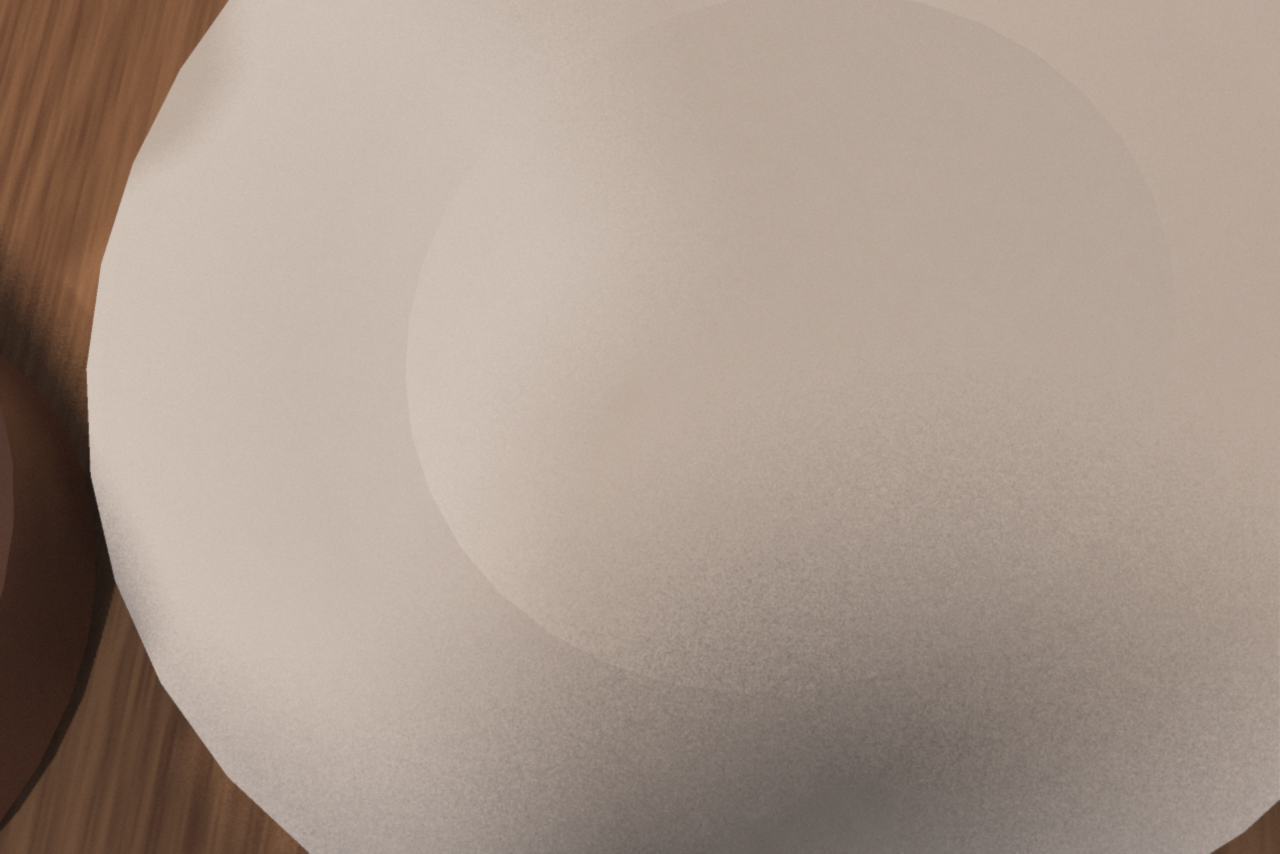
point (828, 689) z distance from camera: 11.5 inches
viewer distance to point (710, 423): 12.3 inches
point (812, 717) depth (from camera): 11.4 inches
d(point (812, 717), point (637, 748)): 1.0 inches
